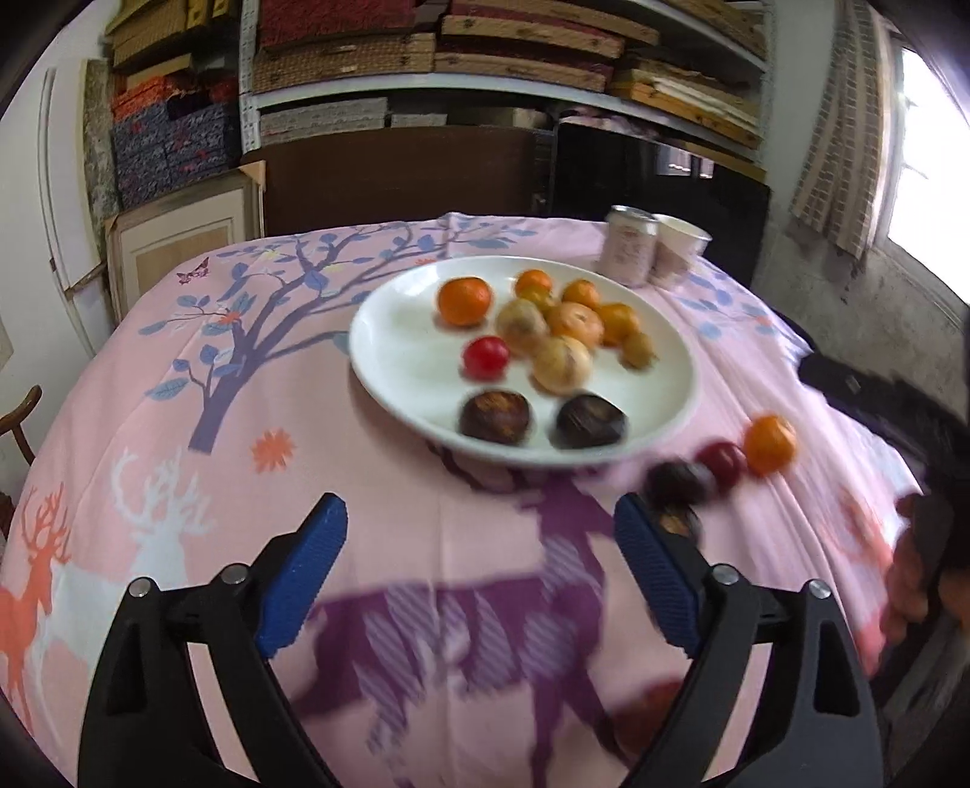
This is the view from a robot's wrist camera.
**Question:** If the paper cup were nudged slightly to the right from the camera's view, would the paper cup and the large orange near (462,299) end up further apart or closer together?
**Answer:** further apart

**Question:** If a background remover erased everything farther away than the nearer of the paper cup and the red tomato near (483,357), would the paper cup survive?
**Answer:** no

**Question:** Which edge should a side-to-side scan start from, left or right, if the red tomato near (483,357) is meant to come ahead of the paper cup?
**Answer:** left

